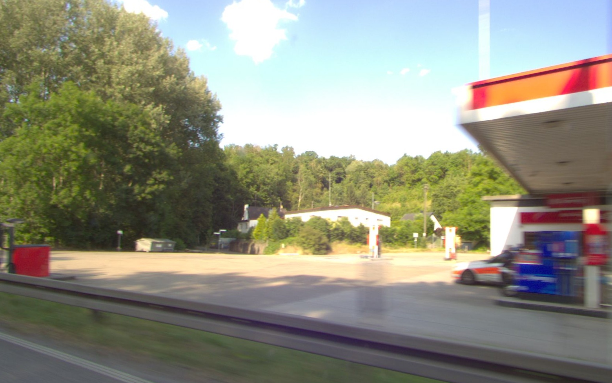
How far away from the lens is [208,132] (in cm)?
6308

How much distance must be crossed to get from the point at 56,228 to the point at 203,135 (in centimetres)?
3036

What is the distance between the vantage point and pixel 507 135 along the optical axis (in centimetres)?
1087

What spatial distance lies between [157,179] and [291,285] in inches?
1379

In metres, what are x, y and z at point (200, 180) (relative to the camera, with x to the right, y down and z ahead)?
(-17.22, -1.68, 64.79)

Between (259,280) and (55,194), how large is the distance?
27.3 meters

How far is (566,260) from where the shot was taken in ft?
33.3

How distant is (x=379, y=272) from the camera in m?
20.7

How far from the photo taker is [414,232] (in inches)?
2722

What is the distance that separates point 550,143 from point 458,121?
415cm

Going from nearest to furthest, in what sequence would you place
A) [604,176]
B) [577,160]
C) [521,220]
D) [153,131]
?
[577,160]
[604,176]
[521,220]
[153,131]

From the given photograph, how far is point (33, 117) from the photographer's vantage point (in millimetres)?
37080

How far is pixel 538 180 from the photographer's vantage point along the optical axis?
58.6 ft

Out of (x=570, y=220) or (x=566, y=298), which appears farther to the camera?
(x=570, y=220)

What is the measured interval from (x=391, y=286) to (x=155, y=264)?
45.8 ft

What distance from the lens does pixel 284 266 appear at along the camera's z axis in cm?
2298

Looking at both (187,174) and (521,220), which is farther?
(187,174)

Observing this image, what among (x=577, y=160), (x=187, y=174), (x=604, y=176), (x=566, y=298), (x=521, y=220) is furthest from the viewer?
(x=187, y=174)

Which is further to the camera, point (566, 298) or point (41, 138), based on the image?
point (41, 138)

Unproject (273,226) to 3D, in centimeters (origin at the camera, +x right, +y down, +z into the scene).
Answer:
(-464, 483, 5571)

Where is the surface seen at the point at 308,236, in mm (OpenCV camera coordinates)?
(404, 5017, 44352)

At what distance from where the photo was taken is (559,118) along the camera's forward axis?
9219 mm

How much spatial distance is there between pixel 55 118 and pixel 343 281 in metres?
34.9
